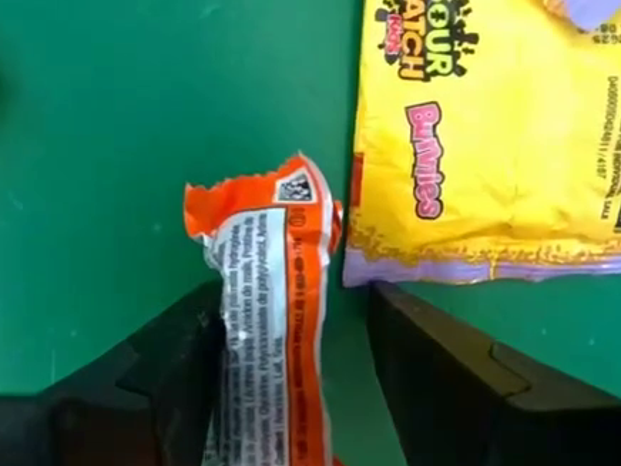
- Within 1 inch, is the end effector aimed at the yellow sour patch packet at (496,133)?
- no
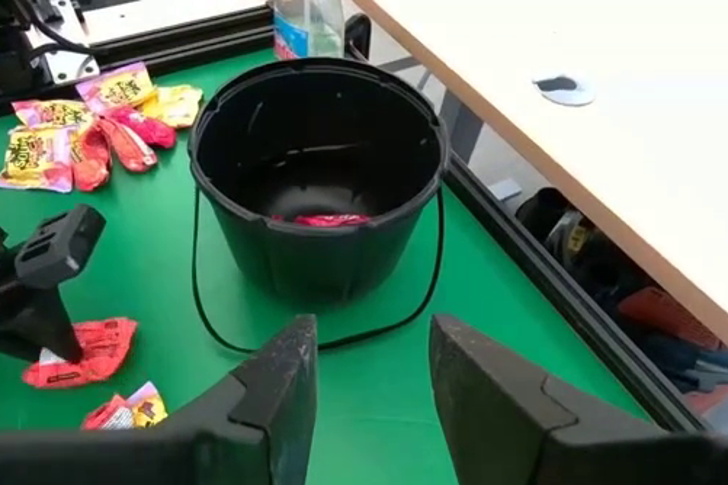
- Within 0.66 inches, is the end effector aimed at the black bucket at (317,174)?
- no
